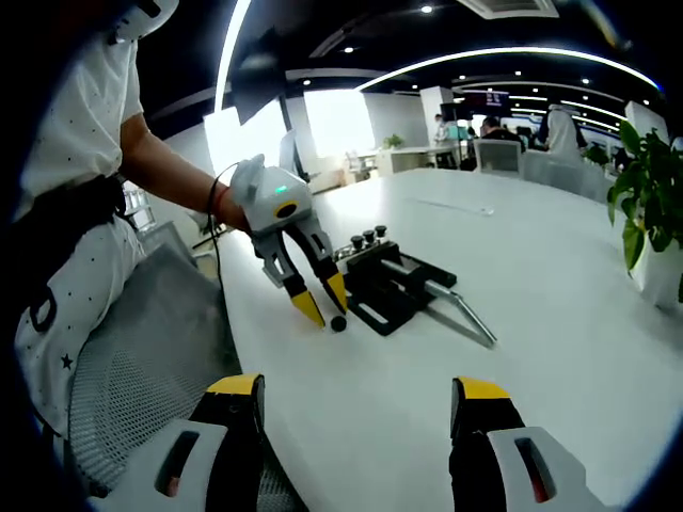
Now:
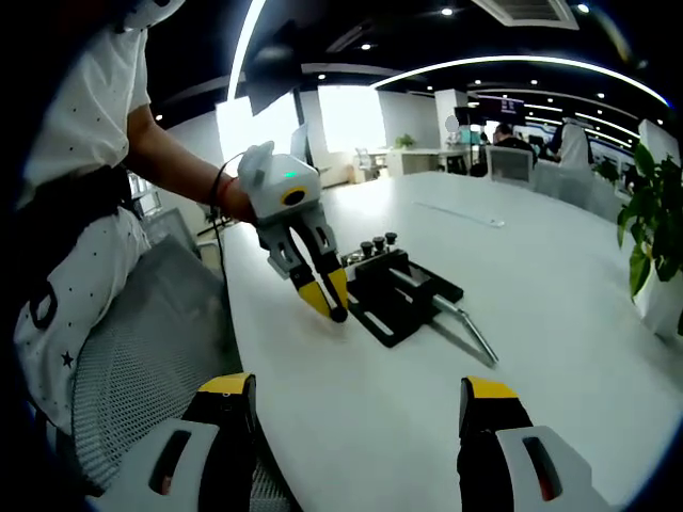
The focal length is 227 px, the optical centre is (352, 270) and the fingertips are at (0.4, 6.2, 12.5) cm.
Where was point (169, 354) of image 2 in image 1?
[168, 360]
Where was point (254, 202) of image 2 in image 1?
[248, 215]
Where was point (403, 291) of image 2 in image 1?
[396, 281]
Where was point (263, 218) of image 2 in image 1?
[257, 230]
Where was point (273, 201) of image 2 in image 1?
[266, 214]
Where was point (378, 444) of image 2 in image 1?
[377, 435]
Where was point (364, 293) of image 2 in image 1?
[357, 285]
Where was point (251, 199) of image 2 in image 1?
[245, 212]
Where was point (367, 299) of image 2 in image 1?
[360, 290]
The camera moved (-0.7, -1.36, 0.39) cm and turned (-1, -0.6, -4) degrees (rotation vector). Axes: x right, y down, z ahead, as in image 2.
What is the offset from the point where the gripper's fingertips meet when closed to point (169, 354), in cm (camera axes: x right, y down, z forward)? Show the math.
In image 1: (168, 360)
Lens distortion: too large to triangulate
Depth by eye: about 19.3 cm
Right of the camera: about -22.1 cm
Down from the camera: about 10.2 cm
From the fingertips = (right, down, depth) - fingertips = (-22.1, 10.2, 19.3) - (0.4, 6.2, 12.5) = (-22.5, 4.0, 6.8) cm
Between the fingers? no
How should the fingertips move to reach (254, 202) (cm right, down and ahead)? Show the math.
In image 1: (248, 215)
Lens distortion: too large to triangulate
Depth by eye: about 21.0 cm
Right of the camera: about -10.0 cm
Down from the camera: about -7.0 cm
From the fingertips = (right, down, depth) - fingertips = (-10.0, -7.0, 21.0) - (0.4, 6.2, 12.5) = (-10.4, -13.2, 8.5) cm
Between the fingers? no
